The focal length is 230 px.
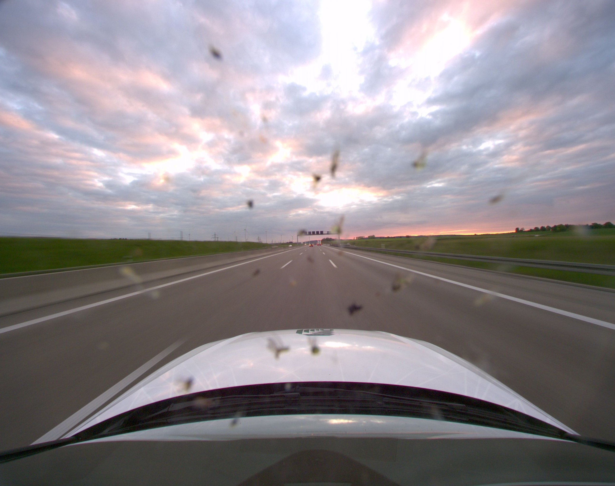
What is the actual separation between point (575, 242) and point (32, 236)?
4907 centimetres

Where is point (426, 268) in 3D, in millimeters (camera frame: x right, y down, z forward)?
(6435, 1486, 12975)

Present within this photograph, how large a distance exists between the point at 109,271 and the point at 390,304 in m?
9.20

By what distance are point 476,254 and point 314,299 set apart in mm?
13420

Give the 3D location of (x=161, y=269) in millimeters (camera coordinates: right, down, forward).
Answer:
(-6898, 1249, 10539)

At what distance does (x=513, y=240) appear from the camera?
47.5 ft

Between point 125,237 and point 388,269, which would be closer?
point 388,269

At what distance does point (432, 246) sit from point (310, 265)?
558 inches

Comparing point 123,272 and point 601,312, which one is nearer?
point 601,312

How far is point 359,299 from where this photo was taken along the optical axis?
20.1 feet

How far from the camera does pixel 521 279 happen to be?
8.64m

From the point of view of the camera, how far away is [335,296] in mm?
6469

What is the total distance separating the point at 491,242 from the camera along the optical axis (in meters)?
15.9

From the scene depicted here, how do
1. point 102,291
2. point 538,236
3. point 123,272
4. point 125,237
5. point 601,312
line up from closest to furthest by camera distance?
point 601,312, point 102,291, point 123,272, point 538,236, point 125,237

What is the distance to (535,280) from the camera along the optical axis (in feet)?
28.0

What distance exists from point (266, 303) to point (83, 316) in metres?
3.89

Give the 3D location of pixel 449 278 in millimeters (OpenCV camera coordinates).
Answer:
(5526, 1484, 9264)

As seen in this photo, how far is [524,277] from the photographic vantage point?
370 inches

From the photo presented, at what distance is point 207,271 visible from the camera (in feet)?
42.2

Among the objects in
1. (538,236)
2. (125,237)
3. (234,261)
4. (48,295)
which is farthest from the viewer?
(125,237)

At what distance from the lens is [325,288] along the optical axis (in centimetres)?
774

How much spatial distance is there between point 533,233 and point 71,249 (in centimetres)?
4589

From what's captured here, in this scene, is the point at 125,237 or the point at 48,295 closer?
the point at 48,295
